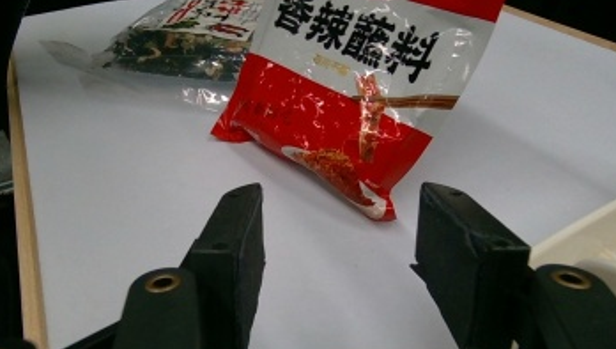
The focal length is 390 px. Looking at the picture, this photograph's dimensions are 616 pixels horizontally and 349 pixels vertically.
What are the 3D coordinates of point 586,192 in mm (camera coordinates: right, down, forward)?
(171, 11, 234)

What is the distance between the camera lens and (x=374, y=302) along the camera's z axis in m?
0.180

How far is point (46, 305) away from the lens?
0.181 m

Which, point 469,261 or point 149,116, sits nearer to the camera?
point 469,261

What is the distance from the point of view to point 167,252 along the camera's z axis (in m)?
0.203

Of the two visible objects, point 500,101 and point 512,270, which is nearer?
point 512,270

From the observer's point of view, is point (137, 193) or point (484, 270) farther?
point (137, 193)

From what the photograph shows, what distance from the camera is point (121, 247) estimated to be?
206 mm

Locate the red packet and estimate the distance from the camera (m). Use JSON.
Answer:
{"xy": [358, 87], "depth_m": 0.219}

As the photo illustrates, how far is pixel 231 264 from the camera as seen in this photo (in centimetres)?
7.1

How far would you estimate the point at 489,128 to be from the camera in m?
0.284

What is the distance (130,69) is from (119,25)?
14.9cm

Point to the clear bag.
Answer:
[190, 34]

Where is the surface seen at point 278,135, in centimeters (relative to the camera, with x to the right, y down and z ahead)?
(-1.8, -2.4, 24.0)

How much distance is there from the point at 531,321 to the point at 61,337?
18.8 centimetres

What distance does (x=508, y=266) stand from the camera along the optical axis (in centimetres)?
7.0

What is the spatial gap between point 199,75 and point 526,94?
271 mm

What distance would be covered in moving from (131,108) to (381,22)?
206 mm

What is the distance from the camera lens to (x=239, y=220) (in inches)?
3.31
